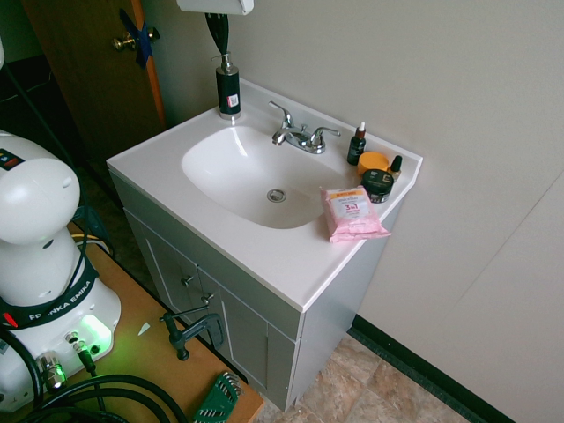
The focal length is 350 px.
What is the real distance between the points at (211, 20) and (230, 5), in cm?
7.7
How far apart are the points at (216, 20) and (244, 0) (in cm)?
10.3
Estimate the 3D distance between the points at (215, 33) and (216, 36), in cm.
0.6
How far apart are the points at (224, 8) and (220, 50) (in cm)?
10.5
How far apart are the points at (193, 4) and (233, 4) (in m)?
0.112
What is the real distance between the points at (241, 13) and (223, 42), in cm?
10.3
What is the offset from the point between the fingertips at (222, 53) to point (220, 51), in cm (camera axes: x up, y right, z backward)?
-0.2, -0.2, 1.4
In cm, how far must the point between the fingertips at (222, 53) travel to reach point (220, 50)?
1.6
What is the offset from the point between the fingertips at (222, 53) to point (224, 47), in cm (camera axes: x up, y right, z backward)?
0.8, 0.7, 1.7
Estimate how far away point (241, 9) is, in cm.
77.0
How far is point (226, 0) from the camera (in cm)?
77.2
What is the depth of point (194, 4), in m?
0.815
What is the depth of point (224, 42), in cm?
86.3
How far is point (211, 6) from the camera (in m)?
0.798
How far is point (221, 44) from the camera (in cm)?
85.9
